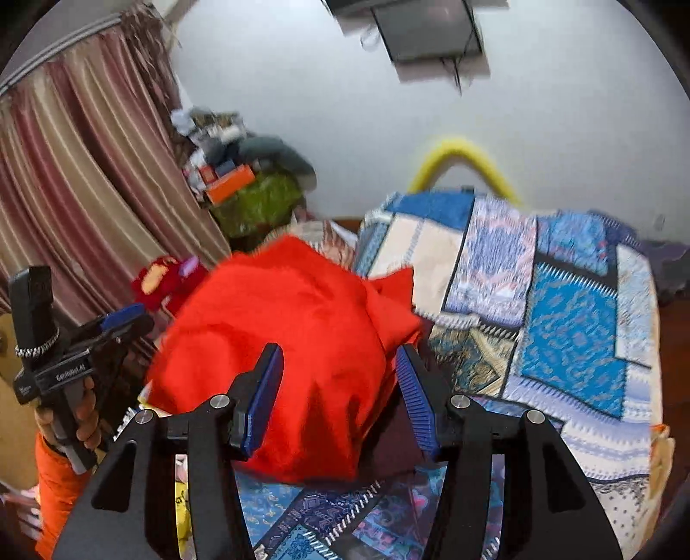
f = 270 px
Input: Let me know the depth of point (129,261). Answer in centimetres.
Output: 110.2 centimetres.
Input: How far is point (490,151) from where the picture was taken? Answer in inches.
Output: 36.2 inches.
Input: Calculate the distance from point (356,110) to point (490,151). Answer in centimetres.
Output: 65.2 centimetres.
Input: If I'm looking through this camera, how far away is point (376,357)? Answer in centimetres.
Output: 19.2 centimetres.
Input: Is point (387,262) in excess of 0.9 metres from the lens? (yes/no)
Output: No.
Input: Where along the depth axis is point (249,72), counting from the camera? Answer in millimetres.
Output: 1042 millimetres.
